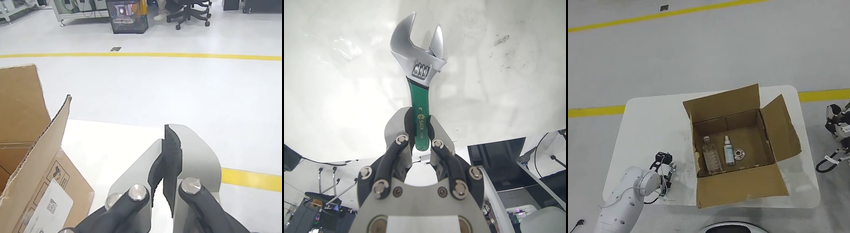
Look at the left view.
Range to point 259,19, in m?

2.699

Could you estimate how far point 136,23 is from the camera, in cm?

295.2

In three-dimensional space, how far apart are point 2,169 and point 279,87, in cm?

185.5

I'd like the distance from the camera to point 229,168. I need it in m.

1.078

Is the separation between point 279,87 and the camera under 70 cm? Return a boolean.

false

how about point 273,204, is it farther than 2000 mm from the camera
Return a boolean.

false

